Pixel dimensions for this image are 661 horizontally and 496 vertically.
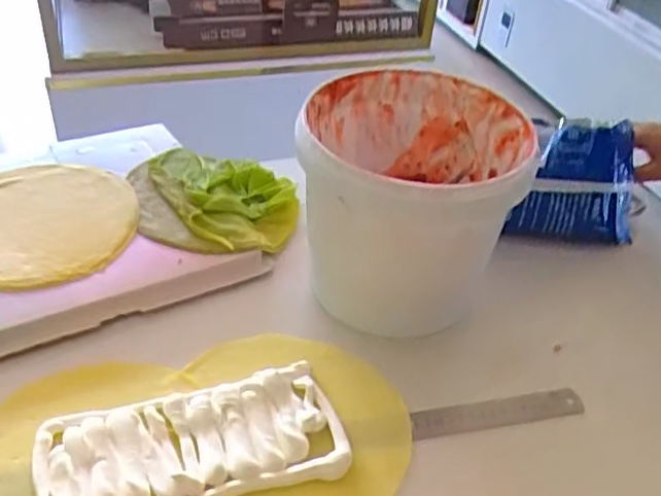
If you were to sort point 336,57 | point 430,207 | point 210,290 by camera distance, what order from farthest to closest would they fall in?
point 336,57, point 210,290, point 430,207

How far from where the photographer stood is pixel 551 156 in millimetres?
733

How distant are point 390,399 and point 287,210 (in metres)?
0.259

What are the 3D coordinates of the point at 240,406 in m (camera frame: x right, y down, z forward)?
(-0.075, 0.132, 0.556)

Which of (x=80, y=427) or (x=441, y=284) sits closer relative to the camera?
(x=80, y=427)

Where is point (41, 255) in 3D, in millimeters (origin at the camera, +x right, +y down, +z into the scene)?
(-283, 8, 655)

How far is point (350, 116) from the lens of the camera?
66.7cm

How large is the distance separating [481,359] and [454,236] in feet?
0.564

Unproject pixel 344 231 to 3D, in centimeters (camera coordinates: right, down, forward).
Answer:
(1.2, -1.4, 56.4)

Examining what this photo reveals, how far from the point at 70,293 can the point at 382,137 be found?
0.346 metres

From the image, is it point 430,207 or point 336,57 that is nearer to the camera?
point 430,207

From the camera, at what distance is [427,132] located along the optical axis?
0.708m

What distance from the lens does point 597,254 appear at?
784 mm

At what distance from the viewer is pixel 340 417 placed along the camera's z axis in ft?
1.848

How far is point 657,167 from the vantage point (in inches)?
31.71

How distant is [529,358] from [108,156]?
0.540 m

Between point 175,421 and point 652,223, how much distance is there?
61.9cm

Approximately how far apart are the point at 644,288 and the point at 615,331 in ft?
0.280

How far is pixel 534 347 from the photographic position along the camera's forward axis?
668 millimetres

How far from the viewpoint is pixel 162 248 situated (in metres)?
0.673

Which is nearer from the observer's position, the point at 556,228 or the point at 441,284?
the point at 441,284

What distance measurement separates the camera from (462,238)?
0.562 metres

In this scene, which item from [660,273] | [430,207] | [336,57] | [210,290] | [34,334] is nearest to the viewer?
[430,207]
